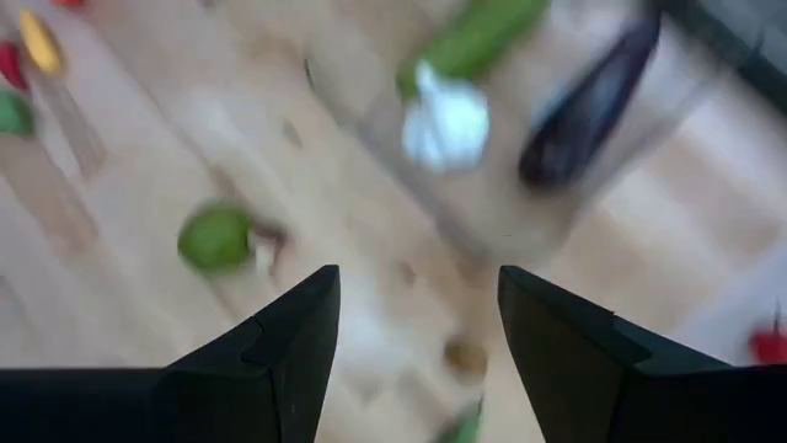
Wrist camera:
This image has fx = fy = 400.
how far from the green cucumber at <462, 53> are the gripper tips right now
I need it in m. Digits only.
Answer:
0.214
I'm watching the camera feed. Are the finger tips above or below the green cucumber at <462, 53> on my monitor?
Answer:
below
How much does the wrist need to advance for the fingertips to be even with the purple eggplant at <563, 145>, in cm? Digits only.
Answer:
16.4
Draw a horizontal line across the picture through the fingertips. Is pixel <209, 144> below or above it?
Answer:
above
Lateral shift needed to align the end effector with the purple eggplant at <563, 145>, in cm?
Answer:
10.1 right
